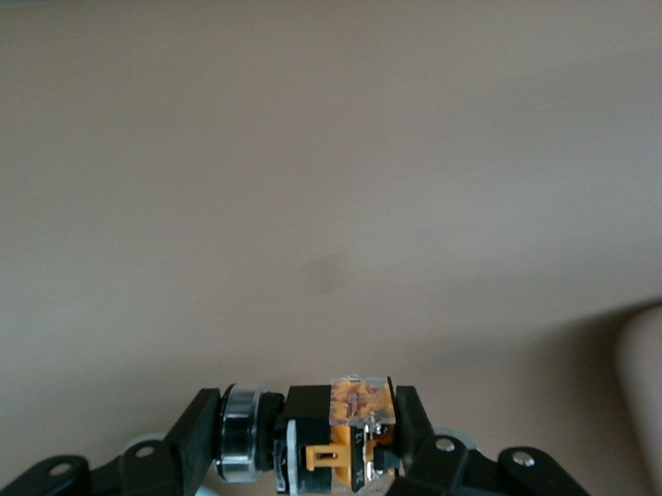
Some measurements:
What depth would a depth sensor at the camera report for the orange switch at x=336, y=434? Measure in centimeters.
14

From this vantage point, how far off is the spot at x=448, y=258? Measure in centimeters.
35

Could you check if the spot at x=554, y=350 is closer to the camera than 15 centimeters? Reply YES or NO.
NO.

Depth of the spot at x=298, y=103 from the viewer? Measure in centimeters.
35

Where along the depth axis is the spot at x=647, y=300, counting from the camera? Measure in centimeters.
36

What's the camera depth reading for the spot at x=548, y=470? Measure in centimeters.
10

Measure the orange switch at x=336, y=434 to the spot at x=448, y=258, straight line. Measure in centimeters.
24

